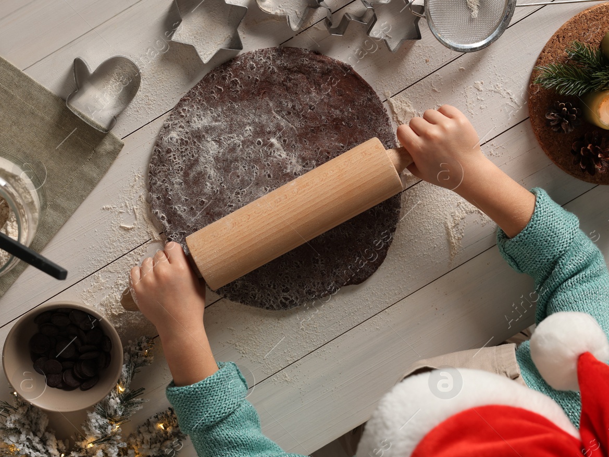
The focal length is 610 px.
Q1. What's the as-the-crow-flies distance from the fir branch sprig @ column 594, row 79 to the wooden rolling pin @ column 294, row 213?
A1. 37.4 centimetres

Q2. distance camera the knitted sweater sleeve @ column 562, row 286
A2. 67.4 centimetres

Q3. Find the distance between the spot at column 255, row 446 and the spot at column 441, row 85.
A3. 47.4 centimetres

Q4. Estimate the camera's range to the fir branch sprig @ column 594, row 79.
A4. 69.1 centimetres

Q5. Tell me the distance from the camera to the wooden rolling pin @ column 294, row 213.
A5. 63.8 centimetres

Q6. Checking: how far is the spot at column 441, row 85 from my camera right now?
A6. 73.8 centimetres

